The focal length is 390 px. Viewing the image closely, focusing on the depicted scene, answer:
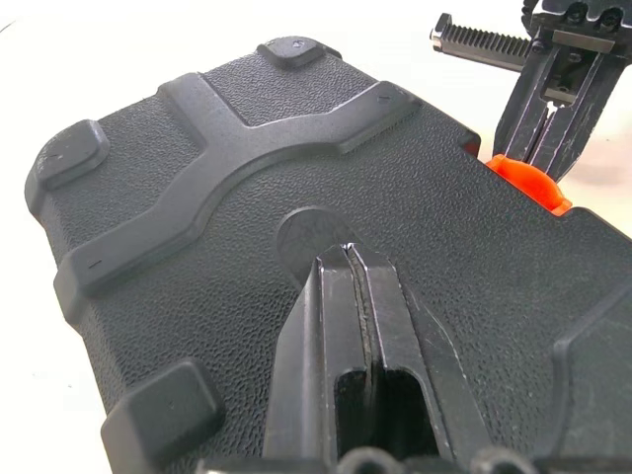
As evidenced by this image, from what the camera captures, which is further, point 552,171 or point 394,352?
point 552,171

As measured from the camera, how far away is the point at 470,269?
4.63 inches

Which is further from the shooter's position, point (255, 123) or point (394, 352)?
point (255, 123)

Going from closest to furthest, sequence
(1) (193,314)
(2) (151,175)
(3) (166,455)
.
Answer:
(3) (166,455) < (1) (193,314) < (2) (151,175)

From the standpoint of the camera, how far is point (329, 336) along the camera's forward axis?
0.206ft

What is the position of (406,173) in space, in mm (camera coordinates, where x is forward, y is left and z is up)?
(140, -32, 24)

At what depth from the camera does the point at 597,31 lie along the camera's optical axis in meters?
0.127

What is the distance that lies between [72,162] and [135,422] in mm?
111

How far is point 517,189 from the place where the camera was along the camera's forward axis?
0.430 ft

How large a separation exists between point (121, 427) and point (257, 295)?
0.048 m

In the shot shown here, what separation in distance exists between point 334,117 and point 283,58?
0.044 m

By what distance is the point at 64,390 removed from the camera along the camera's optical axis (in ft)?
0.415

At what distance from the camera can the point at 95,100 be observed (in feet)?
0.756

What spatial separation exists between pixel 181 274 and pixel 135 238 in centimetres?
2.2

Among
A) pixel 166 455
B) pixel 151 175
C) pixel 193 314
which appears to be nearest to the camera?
pixel 166 455

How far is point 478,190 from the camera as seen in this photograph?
135mm

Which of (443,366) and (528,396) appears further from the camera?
(528,396)

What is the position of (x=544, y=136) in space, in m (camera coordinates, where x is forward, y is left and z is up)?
(0.137, -0.081, 0.036)

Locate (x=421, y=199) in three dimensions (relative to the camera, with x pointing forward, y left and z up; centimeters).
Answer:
(13.3, -3.6, 1.3)

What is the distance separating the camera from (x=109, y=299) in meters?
0.120

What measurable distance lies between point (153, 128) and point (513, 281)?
0.151 meters

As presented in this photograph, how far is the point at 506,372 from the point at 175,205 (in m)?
0.115

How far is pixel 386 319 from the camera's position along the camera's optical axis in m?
0.067
